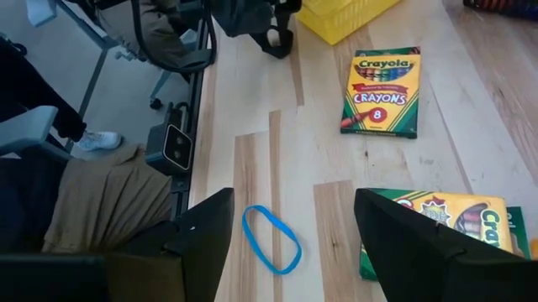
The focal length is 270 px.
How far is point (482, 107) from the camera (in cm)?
25.7
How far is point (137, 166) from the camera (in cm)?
61.0
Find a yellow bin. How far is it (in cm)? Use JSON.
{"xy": [333, 17], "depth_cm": 31.5}
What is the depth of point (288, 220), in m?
0.264
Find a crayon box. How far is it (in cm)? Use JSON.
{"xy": [382, 89], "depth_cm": 28.6}
